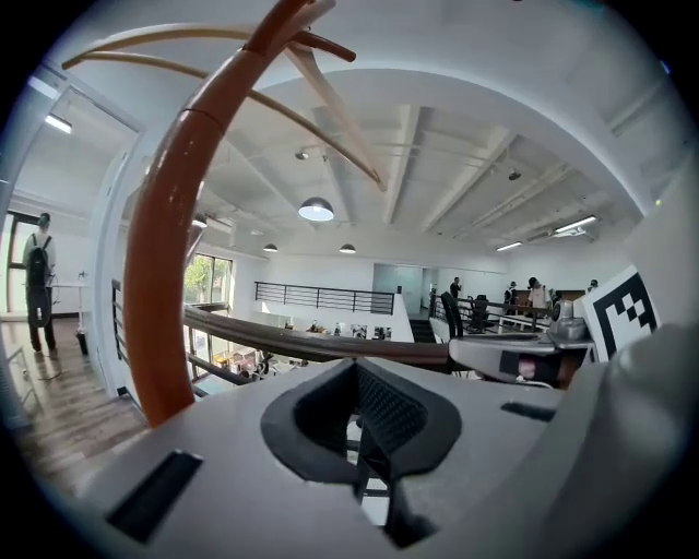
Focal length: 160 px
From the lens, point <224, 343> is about 4659 mm away.
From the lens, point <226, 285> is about 5042 mm away.
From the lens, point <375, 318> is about 5554 mm away.
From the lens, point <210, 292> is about 4450 mm away.
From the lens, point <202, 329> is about 517 mm away.
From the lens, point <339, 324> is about 5908 mm away.
